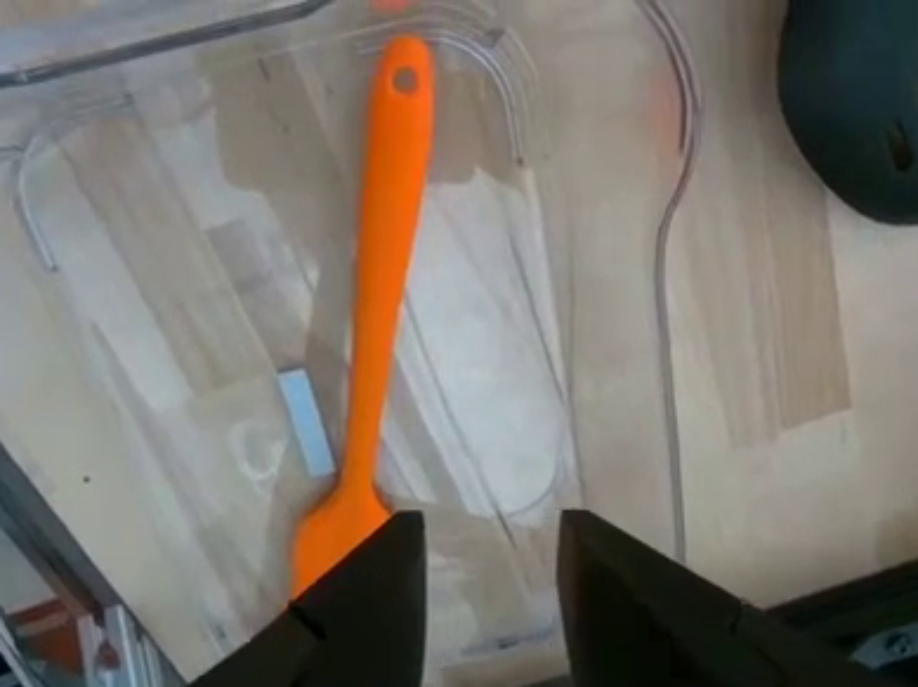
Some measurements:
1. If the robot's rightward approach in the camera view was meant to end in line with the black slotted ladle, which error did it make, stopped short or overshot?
stopped short
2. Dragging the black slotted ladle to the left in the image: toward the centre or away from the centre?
toward the centre
